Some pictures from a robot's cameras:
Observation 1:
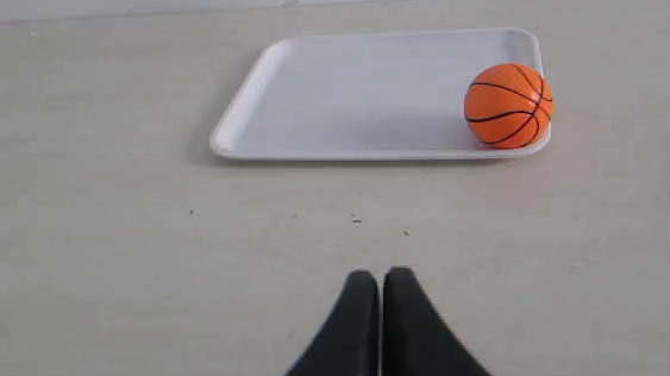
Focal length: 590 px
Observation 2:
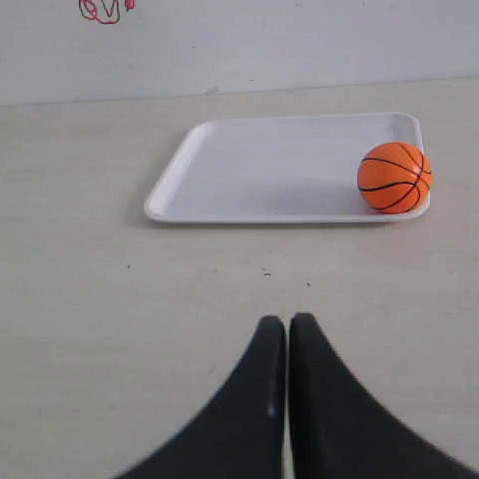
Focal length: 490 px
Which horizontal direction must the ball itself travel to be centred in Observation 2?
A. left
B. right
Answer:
A
